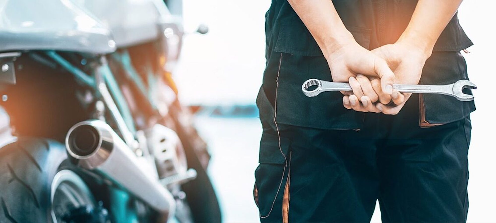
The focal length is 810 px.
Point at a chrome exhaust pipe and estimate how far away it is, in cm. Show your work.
Location: (116, 162)
Edge pixels: (71, 128), (173, 209)
Span in pixels = √((173 - 71)² + (209 - 128)²) = 130 px
Physical span ≈ 27.1 cm
Depth = focal length × physical span / span in pixels = 810 × 27.1 / 130 = 168.9 cm
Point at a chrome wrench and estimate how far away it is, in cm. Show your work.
Location: (398, 87)
Edge pixels: (301, 85), (474, 88)
Span in pixels = √((474 - 301)² + (88 - 85)²) = 173 px
Physical span ≈ 26.9 cm
Depth = focal length × physical span / span in pixels = 810 × 26.9 / 173 = 125.9 cm
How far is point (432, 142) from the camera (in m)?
1.327
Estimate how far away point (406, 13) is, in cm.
135.4
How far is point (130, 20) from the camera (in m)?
2.183
